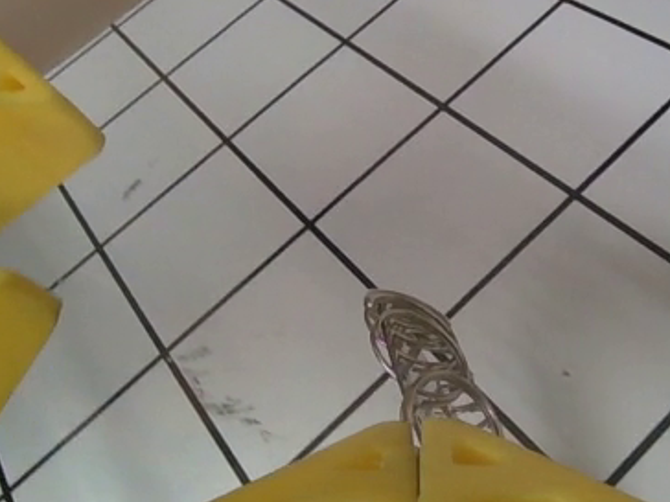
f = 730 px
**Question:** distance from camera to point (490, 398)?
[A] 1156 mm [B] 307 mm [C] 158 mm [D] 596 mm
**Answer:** B

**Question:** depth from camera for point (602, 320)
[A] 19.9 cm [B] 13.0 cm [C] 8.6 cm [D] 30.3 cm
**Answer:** D

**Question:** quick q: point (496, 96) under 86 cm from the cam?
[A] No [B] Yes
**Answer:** B

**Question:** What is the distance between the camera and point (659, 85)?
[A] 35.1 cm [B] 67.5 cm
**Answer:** A

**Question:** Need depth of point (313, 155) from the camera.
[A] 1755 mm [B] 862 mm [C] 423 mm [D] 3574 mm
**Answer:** C

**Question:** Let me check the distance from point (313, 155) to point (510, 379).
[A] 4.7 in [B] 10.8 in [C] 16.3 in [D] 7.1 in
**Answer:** D

